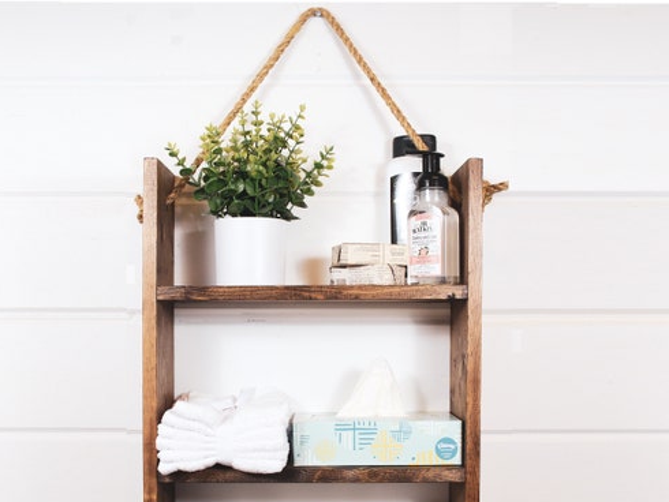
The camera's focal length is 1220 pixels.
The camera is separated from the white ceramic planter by 1.55 m.
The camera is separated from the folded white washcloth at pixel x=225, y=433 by 1.52 m.
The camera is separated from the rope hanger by 1.66 m.
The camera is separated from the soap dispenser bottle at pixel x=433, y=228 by 1.53 m.
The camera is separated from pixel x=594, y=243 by 1.70 m.
